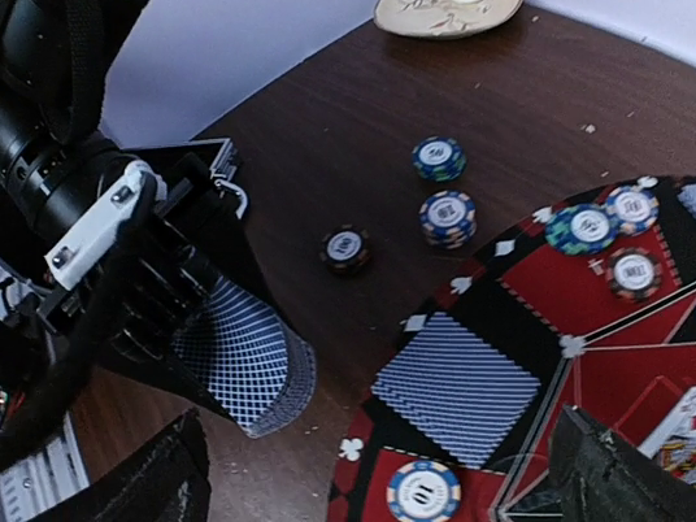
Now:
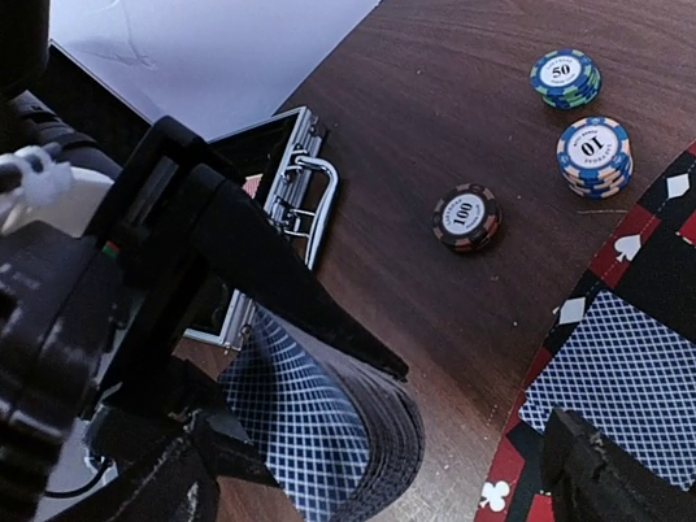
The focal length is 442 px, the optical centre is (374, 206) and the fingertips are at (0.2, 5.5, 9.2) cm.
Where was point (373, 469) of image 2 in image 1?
[284, 390]
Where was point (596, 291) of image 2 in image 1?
[434, 311]
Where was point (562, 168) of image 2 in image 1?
[422, 224]
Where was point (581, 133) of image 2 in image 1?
[440, 201]
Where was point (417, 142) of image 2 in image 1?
[315, 186]
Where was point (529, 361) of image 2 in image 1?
[380, 354]
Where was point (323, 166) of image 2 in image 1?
[238, 192]
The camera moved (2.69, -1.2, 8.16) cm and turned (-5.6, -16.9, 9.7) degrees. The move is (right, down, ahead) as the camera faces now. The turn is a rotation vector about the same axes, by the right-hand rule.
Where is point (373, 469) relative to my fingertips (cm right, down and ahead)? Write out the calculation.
Same point in image 1: (284, 390)
Lens distortion: too large to triangulate
Depth ≈ 9.5 cm
Right of the camera ≈ 0.0 cm
Down from the camera ≈ 6.5 cm
From the fingertips = (right, down, depth) - fingertips = (0.0, 6.5, 9.5) - (0.2, 5.5, 9.2) = (-0.2, 1.0, 0.3) cm
Between the fingers? maybe
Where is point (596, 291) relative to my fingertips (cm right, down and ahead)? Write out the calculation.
Same point in image 1: (434, 311)
Lens distortion: too large to triangulate
Depth ≈ 18.9 cm
Right of the camera ≈ 10.5 cm
Down from the camera ≈ 4.0 cm
From the fingertips = (right, down, depth) - fingertips = (10.5, 4.0, 18.9) - (0.2, 5.5, 9.2) = (10.3, -1.5, 9.7) cm
Between the fingers? no
